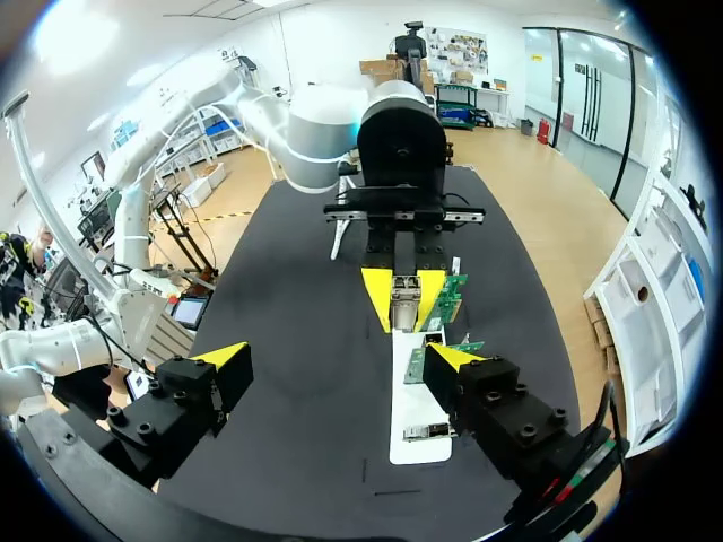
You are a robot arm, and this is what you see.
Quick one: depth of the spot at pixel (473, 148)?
244.7 centimeters
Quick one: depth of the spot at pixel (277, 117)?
34.5 centimeters
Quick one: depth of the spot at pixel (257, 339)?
37.5 centimeters
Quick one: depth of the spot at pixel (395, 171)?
17.5 centimeters
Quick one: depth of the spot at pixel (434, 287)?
13.9 centimeters
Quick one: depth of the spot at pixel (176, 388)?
6.0 centimeters
